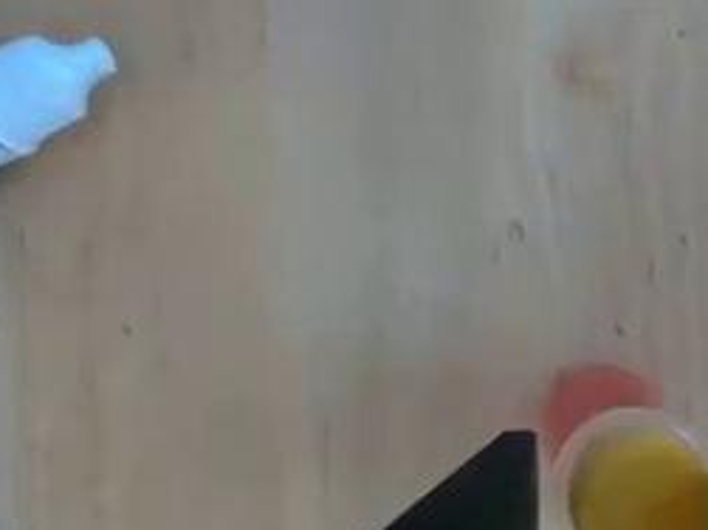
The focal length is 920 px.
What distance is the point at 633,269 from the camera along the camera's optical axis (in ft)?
0.511

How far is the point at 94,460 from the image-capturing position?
0.174 meters

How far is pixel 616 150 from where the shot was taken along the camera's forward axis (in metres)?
0.157

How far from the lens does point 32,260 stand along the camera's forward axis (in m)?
0.176

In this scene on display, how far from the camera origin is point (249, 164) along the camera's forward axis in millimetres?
169

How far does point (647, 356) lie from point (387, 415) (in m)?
0.047

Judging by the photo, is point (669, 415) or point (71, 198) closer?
point (669, 415)

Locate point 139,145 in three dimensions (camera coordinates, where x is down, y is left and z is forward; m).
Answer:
(-0.020, 0.036, 0.173)

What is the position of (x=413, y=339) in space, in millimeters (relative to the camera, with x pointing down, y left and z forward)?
(13, -11, 163)

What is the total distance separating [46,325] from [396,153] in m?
0.068

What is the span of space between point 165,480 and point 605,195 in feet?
0.302

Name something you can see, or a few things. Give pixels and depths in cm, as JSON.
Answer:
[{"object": "small upright bottle", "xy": [644, 506], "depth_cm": 9.3}]

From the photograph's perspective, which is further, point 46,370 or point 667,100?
point 46,370

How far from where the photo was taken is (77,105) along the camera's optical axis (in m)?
0.165

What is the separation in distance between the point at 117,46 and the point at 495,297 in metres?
0.078

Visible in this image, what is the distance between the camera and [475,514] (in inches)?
3.16

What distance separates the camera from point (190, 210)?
0.562 feet
